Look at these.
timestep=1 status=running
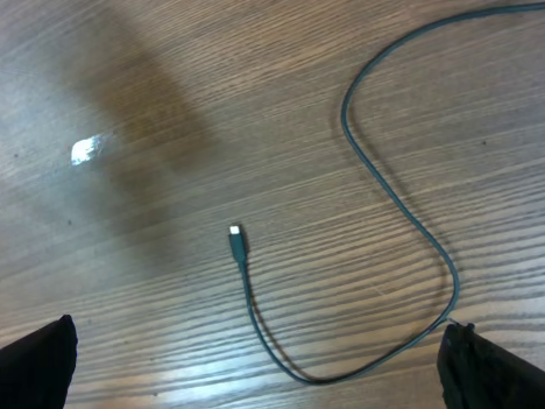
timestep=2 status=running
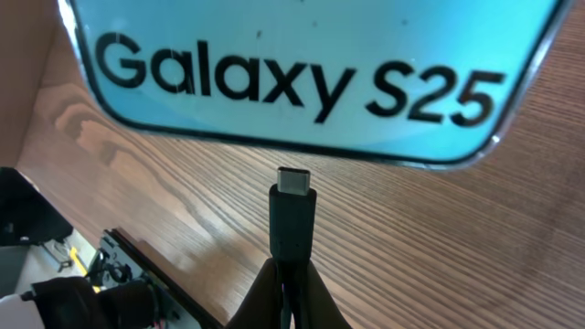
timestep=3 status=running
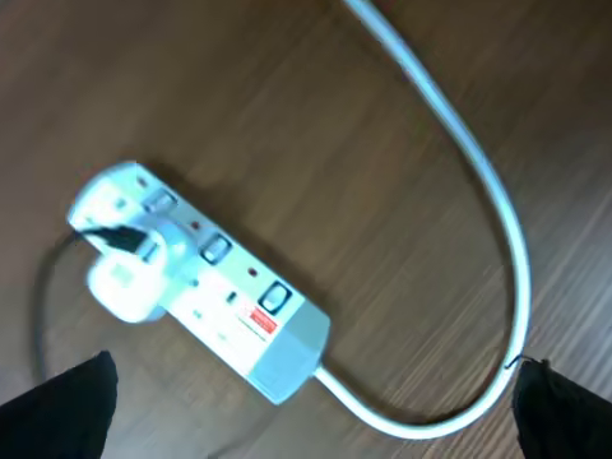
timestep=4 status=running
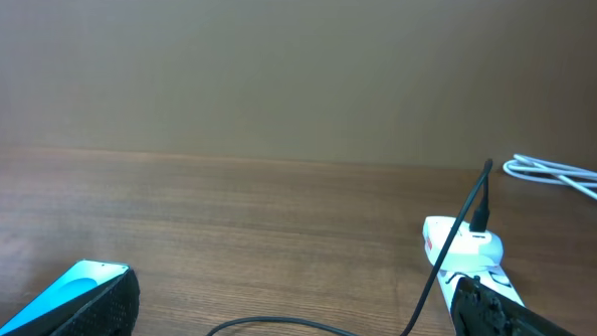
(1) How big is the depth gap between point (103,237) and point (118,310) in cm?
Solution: 33.1 centimetres
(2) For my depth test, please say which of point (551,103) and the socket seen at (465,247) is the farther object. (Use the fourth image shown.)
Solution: point (551,103)
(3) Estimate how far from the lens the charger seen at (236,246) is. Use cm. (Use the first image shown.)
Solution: 32.2 centimetres
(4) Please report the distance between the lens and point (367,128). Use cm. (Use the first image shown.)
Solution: 29.2 centimetres
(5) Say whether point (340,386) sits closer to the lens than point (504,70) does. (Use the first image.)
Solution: no
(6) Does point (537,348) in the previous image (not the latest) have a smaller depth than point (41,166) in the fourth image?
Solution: yes
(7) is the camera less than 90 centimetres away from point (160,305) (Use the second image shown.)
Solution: yes
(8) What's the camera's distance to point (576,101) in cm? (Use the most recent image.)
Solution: 54.6 centimetres
